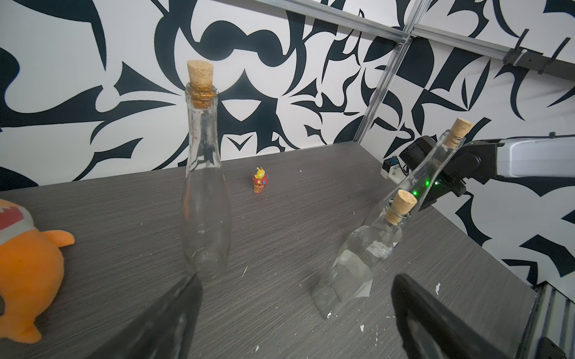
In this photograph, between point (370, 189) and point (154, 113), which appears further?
point (370, 189)

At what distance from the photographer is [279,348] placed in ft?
1.052

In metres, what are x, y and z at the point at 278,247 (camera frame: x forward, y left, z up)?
(0.450, 0.032, -0.157)

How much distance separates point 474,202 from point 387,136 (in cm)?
37.6

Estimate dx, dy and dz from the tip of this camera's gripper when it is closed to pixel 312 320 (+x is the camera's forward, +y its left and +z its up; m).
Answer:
(0.265, -0.035, -0.199)

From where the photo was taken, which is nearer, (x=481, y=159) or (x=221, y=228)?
(x=221, y=228)

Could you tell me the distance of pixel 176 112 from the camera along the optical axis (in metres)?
0.499

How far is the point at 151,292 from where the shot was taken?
334 millimetres

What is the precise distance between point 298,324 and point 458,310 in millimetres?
367

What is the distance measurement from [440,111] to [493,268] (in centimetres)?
47.5

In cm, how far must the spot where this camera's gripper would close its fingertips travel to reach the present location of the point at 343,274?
23.3

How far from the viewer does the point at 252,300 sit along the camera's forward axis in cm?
36.1

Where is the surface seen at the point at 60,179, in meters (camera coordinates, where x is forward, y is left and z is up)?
(0.447, 0.518, -0.015)

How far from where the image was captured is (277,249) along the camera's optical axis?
446mm

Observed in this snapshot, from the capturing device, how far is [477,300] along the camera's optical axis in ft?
1.553

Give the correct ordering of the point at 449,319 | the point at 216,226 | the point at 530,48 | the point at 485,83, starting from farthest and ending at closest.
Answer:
the point at 485,83 → the point at 530,48 → the point at 216,226 → the point at 449,319

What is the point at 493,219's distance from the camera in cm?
63.6

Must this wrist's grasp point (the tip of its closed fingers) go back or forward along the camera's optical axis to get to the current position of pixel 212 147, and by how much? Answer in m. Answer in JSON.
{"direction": "forward", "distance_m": 0.131}

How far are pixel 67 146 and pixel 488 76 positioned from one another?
3.559 ft

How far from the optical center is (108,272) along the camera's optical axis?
340 millimetres

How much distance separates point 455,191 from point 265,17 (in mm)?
552

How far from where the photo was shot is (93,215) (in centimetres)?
40.5

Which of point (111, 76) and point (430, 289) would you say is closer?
point (111, 76)

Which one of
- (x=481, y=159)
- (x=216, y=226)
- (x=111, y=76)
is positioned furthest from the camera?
(x=111, y=76)

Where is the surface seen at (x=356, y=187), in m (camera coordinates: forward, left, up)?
(0.689, -0.218, -0.049)

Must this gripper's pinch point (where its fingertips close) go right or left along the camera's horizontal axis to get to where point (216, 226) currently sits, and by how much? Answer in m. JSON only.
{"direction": "left", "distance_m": 0.109}

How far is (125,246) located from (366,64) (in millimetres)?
859
